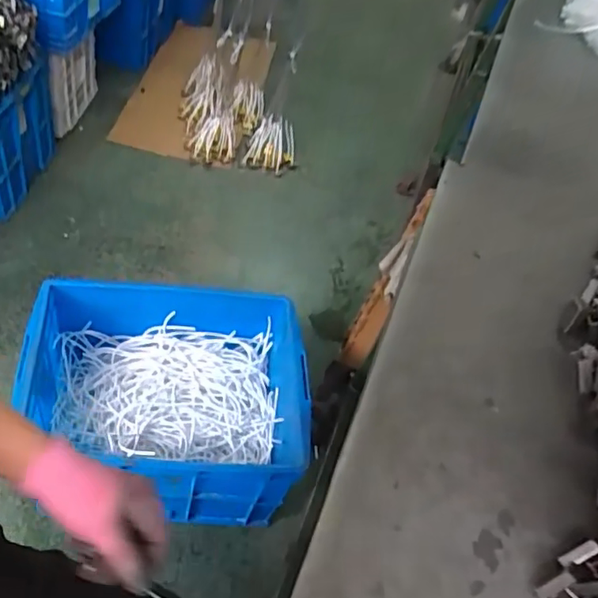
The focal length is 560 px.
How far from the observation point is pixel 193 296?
1.19 m

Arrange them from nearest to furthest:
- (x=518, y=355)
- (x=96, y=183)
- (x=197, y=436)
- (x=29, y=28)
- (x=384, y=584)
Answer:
1. (x=384, y=584)
2. (x=518, y=355)
3. (x=197, y=436)
4. (x=29, y=28)
5. (x=96, y=183)

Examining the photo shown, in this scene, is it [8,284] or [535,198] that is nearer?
[535,198]

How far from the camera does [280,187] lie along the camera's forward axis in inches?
77.93

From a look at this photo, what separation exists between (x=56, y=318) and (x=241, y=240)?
0.80 meters

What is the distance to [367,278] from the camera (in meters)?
1.80

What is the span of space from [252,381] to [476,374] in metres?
0.66

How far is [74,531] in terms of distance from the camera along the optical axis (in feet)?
1.19

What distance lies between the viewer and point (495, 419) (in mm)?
619

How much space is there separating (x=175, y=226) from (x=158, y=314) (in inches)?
23.28

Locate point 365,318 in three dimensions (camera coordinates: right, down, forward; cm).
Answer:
(12.8, 5.3, 129.1)

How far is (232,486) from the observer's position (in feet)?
3.44

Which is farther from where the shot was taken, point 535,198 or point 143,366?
point 143,366

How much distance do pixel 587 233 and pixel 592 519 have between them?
0.37m

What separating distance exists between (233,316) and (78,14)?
1.09 m

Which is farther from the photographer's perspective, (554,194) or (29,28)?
(29,28)

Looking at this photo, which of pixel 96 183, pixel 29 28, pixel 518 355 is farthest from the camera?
pixel 96 183

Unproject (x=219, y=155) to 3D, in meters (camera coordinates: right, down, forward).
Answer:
(-0.298, -0.478, 2.028)

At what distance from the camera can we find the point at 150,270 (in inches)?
64.82

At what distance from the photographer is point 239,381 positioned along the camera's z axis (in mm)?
1224

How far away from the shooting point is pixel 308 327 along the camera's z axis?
168.9 cm

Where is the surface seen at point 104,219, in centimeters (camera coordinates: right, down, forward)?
(-62.2, -24.6, 174.4)

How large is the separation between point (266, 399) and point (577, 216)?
2.075ft
